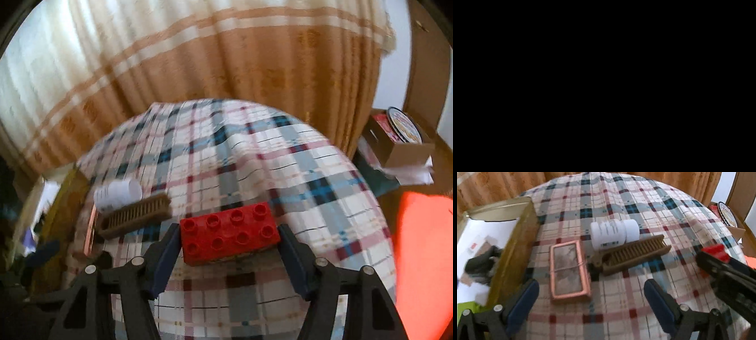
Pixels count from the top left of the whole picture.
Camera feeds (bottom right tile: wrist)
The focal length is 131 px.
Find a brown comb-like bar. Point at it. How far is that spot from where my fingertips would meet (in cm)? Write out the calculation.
Where the fingertips would meet: at (590, 277), depth: about 13.1 cm
Brown comb-like bar: at (634, 254), depth: about 14.1 cm
Ahead = object depth - fingertip depth = 14.1 - 13.1 = 1.0 cm
Right of the fingertips: about 4.9 cm
Down from the fingertips: about -2.2 cm
Straight-line distance = sqrt(ahead^2 + right^2 + down^2) = sqrt(1.0^2 + 4.9^2 + (-2.2)^2) = 5.5 cm
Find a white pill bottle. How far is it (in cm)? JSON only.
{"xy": [613, 232], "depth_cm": 14.2}
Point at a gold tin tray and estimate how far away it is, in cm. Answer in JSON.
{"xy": [517, 244], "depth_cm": 13.6}
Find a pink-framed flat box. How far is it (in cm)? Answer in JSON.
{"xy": [568, 270], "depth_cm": 13.4}
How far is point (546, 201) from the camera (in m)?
0.25
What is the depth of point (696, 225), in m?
0.16
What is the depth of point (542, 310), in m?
0.12
